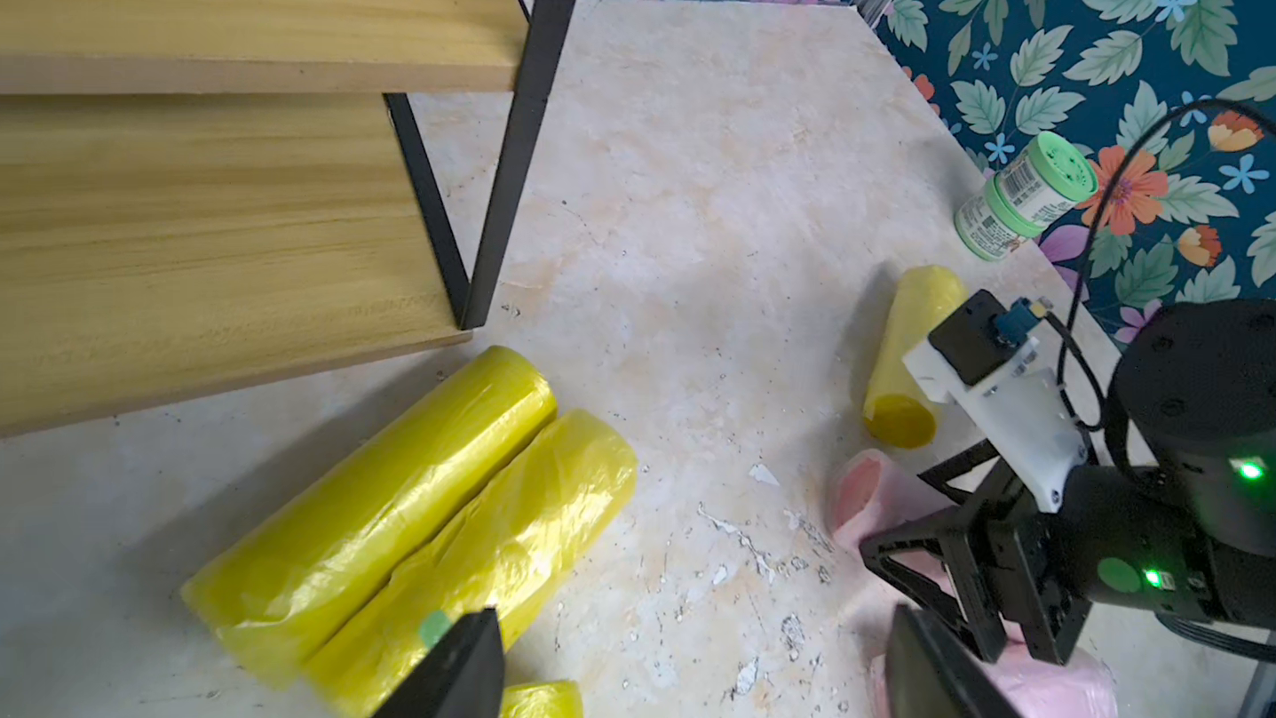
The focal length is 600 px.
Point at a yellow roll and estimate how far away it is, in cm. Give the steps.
Position in the image: (299, 574)
Endpoints: (340, 463), (416, 549)
Size in the image = sqrt((416 - 340)^2 + (549 - 463)^2) = 115 px
Actual size: about 4.4 cm
Depth = focal length * actual size / size in the image = 600 * 4.4 / 115 = 23.0 cm
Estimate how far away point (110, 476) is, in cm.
23.8
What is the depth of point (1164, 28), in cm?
58.9
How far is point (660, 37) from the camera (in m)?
0.551
